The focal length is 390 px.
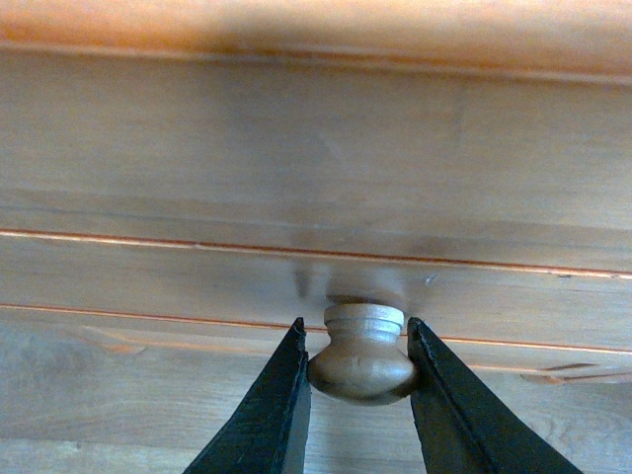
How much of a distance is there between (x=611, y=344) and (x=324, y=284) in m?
0.087

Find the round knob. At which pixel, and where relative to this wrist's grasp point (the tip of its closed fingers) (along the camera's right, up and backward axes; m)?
[363, 354], offset (0.002, -0.001, 0.019)

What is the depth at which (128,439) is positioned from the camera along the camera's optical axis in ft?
1.238

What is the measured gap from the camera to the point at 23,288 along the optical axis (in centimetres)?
9.7

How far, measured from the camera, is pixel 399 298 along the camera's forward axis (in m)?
0.085

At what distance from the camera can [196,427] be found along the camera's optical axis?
1.248ft

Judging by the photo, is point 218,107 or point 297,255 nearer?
point 218,107

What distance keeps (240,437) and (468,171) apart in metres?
0.052

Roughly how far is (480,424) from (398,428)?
355 mm

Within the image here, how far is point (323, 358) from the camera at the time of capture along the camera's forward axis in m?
0.085

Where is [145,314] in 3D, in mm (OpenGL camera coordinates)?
(-51, -22, -116)

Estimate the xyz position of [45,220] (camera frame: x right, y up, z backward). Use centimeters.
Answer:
(-4.2, 0.3, -6.1)

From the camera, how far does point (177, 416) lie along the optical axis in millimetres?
384

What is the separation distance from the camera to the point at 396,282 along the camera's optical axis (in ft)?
0.251

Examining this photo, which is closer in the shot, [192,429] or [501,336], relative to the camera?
[501,336]

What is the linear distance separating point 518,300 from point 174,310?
0.086m

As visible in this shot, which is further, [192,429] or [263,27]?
[192,429]

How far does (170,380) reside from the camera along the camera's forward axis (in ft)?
1.300
